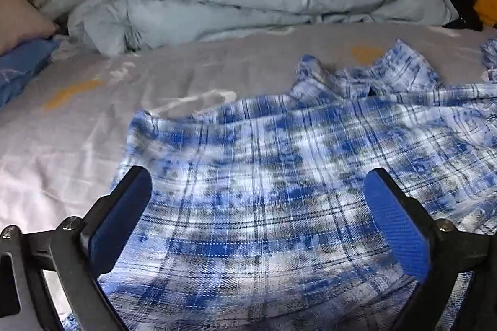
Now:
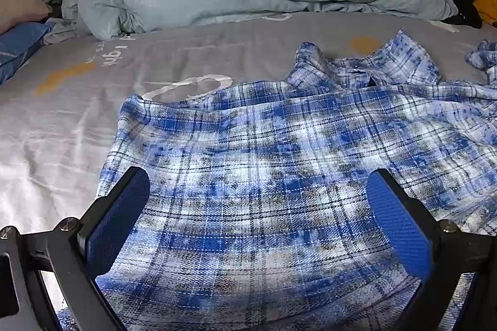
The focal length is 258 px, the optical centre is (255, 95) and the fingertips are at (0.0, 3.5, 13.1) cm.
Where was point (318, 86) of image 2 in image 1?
[319, 97]
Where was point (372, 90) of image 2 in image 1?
[371, 100]
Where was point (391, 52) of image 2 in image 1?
[390, 61]
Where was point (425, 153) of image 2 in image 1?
[424, 159]
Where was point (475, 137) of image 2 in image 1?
[475, 140]
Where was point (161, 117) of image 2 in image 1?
[168, 132]
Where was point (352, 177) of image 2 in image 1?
[352, 185]
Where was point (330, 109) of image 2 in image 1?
[330, 119]
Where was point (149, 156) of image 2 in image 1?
[158, 169]
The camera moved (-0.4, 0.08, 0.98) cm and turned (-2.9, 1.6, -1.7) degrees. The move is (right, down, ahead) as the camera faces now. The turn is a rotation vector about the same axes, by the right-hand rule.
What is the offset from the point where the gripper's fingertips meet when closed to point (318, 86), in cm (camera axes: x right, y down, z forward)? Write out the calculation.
Same point in image 1: (319, 97)
Lens distortion: small
Corrected for the turn = (319, 97) rotated by (2.9, -1.6, 1.7) degrees = (312, 86)
Parallax in x = 312 - 318 = -6 px, too small to triangulate
Depth ≈ 26.1 cm
Right of the camera = (x - centre x) × depth / focal length = (318 - 255) × 26.1 / 258 = 6.4 cm
Down from the camera = (y - centre y) × depth / focal length = (86 - 95) × 26.1 / 258 = -0.9 cm
From the fingertips = (right, down, depth) - fingertips = (6.4, -0.9, 26.1) - (0.0, 3.5, 13.1) = (6.4, -4.4, 13.0) cm
Would closing now pinch that exact spot? no
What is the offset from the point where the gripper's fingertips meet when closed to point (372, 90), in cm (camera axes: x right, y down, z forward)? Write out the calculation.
Same point in image 1: (371, 100)
Lens distortion: too large to triangulate
Depth ≈ 23.3 cm
Right of the camera ≈ 11.3 cm
Down from the camera ≈ -0.5 cm
From the fingertips = (right, down, depth) - fingertips = (11.3, -0.5, 23.3) - (0.0, 3.5, 13.1) = (11.3, -4.0, 10.2) cm
Would closing now pinch that exact spot? no
